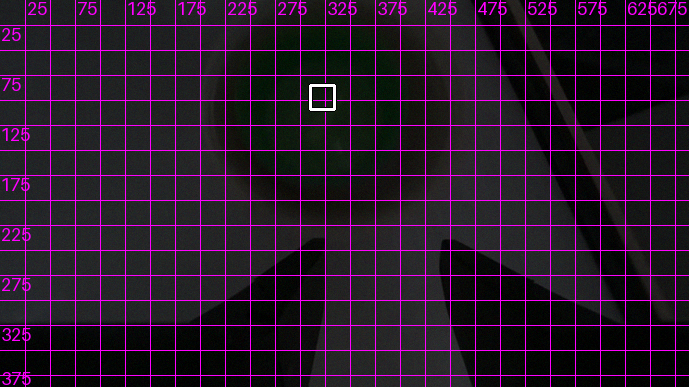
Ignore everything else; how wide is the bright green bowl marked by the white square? 5.0 inches
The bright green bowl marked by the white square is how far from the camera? 10.8 inches
